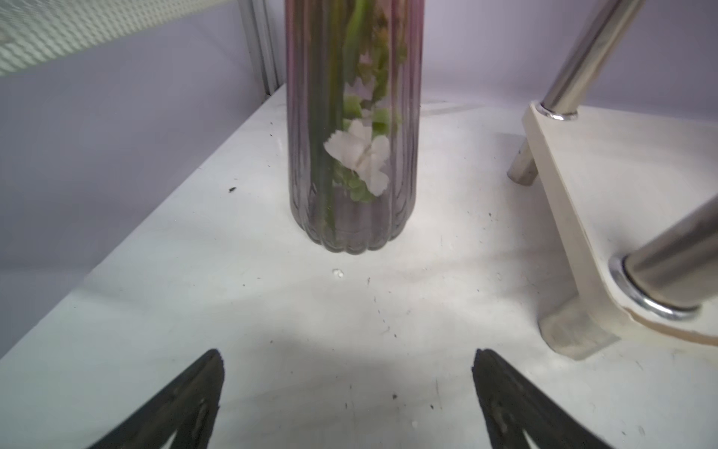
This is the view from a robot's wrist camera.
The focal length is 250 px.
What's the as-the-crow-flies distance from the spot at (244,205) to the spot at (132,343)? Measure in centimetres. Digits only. 12.1
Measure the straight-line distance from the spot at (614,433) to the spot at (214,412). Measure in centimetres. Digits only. 18.9
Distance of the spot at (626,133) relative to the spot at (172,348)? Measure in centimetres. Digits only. 35.1
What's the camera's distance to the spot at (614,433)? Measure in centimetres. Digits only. 12.7
